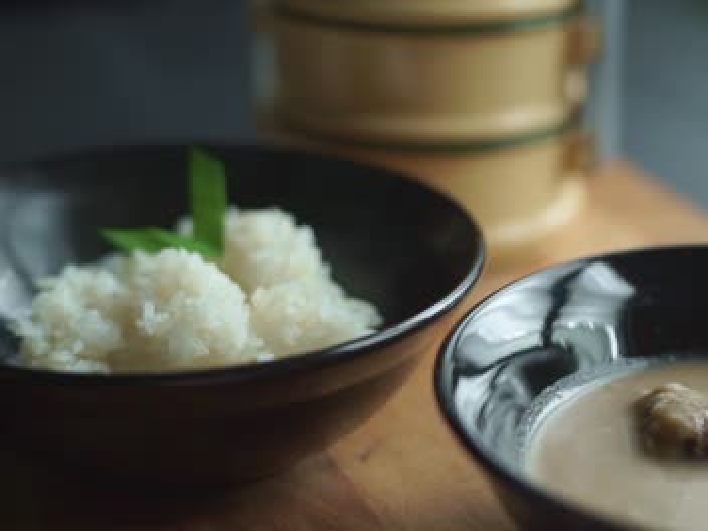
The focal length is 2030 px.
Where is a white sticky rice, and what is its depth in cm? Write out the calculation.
Pixel: (194, 306)
Opposite edges: (13, 326), (367, 302)
Size in pixels = √((367 - 13)² + (326 - 302)²) = 355 px
Real size ≈ 11.4 cm
Distance from the camera = focal length × real size / size in pixels = 2030 × 11.4 / 355 = 65.2 cm
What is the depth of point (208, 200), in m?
0.72
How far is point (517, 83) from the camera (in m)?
0.84
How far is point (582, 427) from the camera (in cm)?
62.3
